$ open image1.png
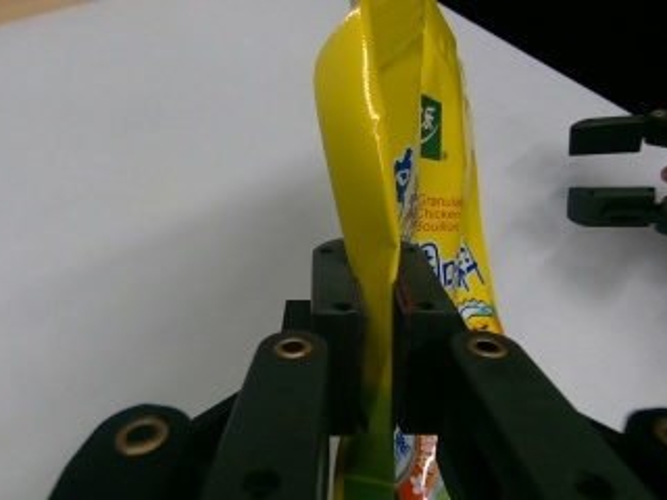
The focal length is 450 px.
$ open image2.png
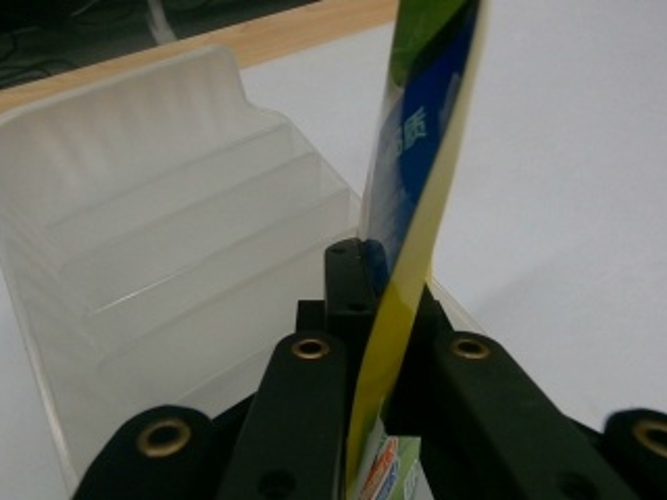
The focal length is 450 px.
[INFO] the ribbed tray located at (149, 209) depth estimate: 24.8 cm
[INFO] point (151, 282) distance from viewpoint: 24.3 cm
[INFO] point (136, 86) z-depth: 20.9 cm
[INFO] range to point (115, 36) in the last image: 147.9 cm
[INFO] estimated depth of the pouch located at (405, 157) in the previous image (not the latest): 11.4 cm
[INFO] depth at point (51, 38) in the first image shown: 29.1 cm
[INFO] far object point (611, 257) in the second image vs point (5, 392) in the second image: point (611, 257) in the second image
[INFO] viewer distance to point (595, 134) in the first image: 28.6 cm
